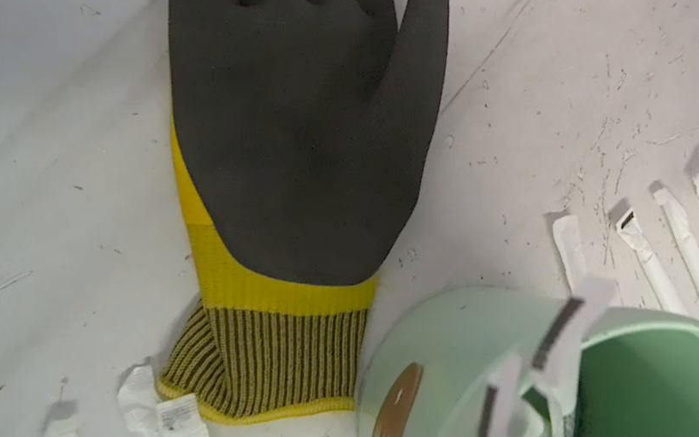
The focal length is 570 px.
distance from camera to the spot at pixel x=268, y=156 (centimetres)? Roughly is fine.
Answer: 26 cm
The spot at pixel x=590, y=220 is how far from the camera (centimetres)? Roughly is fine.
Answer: 28 cm
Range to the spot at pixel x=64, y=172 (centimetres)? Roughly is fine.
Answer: 27 cm
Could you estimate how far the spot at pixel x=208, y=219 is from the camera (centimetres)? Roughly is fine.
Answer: 25 cm
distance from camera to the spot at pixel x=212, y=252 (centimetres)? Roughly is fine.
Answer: 26 cm
